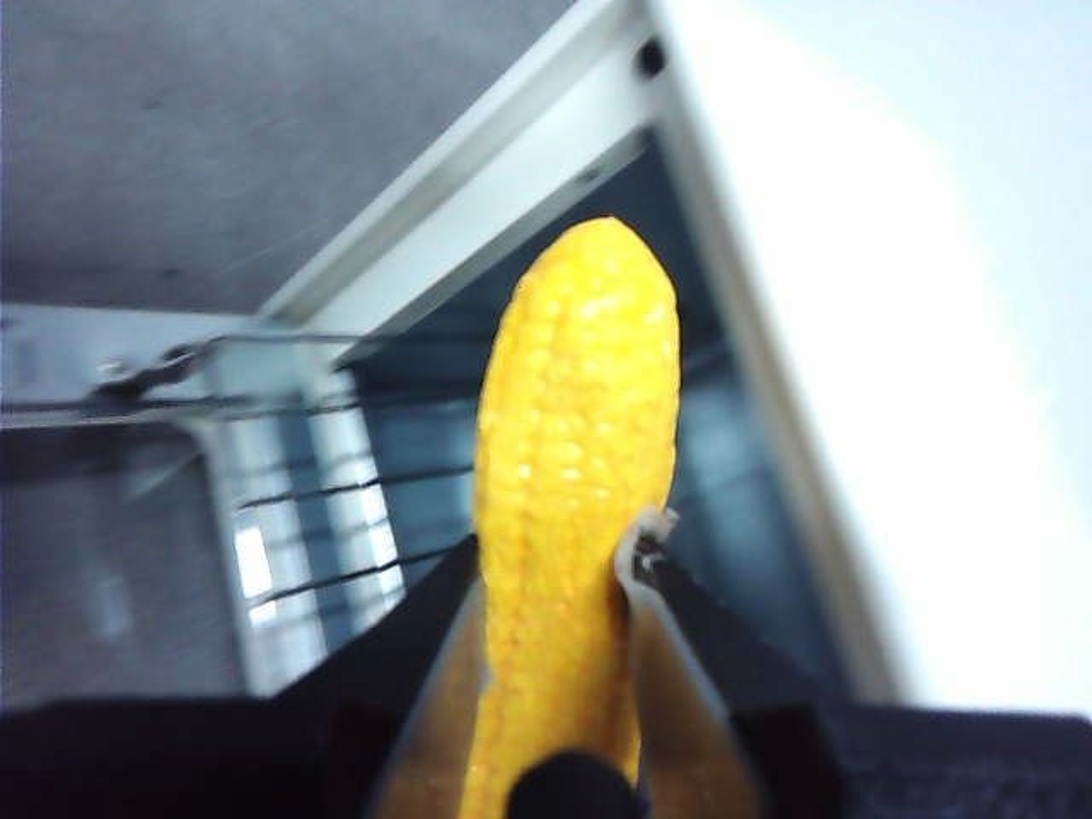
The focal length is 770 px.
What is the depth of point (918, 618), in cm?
15.2
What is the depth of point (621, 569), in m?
0.117
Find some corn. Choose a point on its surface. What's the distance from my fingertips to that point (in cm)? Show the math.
Where the fingertips would meet: pixel (558, 555), depth ~ 13.4 cm
Corn: pixel (577, 410), depth ~ 11.6 cm
Ahead = object depth - fingertip depth = 11.6 - 13.4 = -1.8 cm
Right of the fingertips ~ 0.3 cm
Down from the fingertips ~ -2.5 cm
Total distance = sqrt(ahead**2 + right**2 + down**2) = sqrt((-1.8)**2 + 0.3**2 + (-2.5)**2) = 3.1 cm
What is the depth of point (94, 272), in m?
0.259
